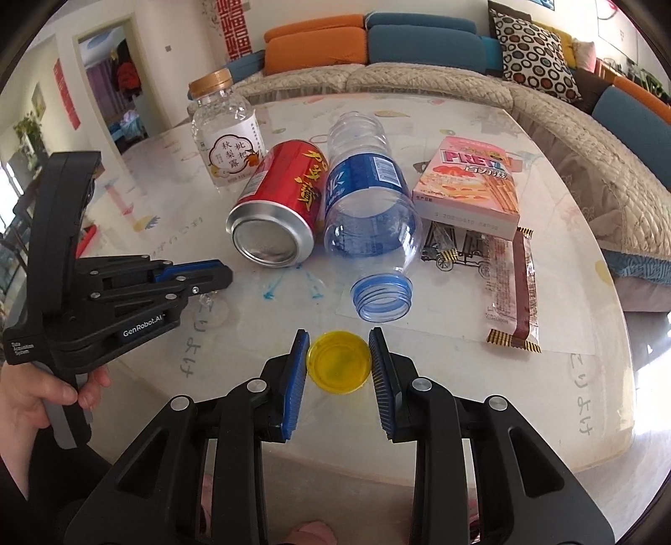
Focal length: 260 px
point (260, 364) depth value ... 15.3 centimetres.
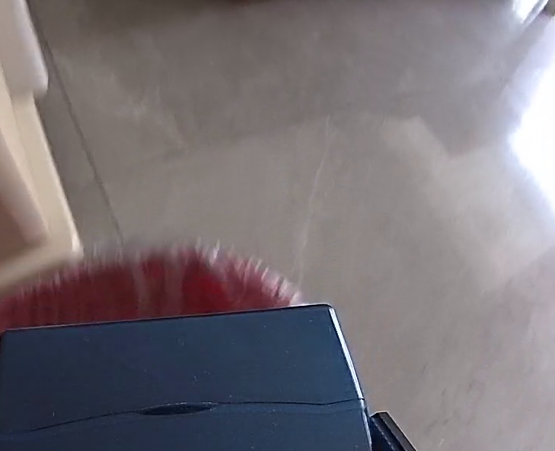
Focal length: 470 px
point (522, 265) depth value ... 61.6 centimetres.
